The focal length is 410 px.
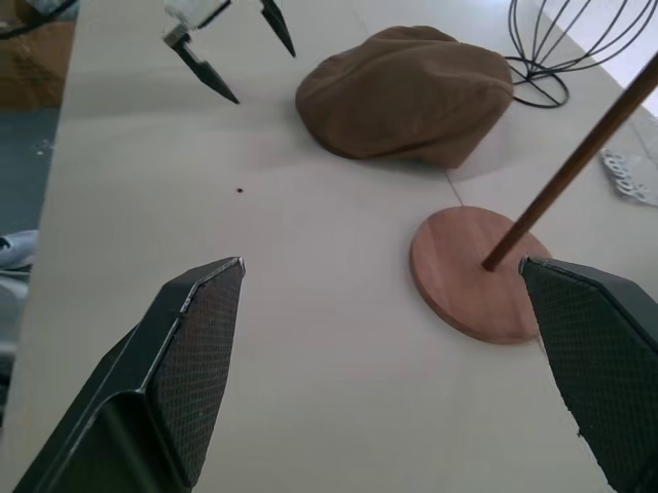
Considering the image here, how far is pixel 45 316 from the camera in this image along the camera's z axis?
0.941ft

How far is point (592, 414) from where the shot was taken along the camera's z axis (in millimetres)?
75

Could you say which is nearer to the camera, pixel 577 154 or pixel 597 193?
pixel 577 154

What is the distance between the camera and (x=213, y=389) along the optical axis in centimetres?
8.1

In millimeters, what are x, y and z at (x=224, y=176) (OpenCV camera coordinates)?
(-97, -66, 392)

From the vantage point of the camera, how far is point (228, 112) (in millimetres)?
449

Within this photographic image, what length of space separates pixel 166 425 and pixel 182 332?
14 millimetres

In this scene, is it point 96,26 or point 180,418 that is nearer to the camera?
point 180,418

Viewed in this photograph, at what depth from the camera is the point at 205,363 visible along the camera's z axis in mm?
77

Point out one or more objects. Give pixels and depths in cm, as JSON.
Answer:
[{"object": "cap", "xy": [411, 92], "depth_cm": 40.6}]

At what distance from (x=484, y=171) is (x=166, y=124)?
35.2 centimetres

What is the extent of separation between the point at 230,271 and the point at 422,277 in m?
0.277

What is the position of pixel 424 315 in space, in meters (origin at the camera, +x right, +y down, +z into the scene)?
(0.082, 0.059, 0.338)

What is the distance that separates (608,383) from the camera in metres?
0.070

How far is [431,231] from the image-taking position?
0.383 meters

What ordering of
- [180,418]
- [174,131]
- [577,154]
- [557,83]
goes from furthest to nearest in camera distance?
[557,83], [174,131], [577,154], [180,418]

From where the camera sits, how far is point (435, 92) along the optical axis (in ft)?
1.328

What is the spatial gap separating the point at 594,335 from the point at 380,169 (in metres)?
0.374
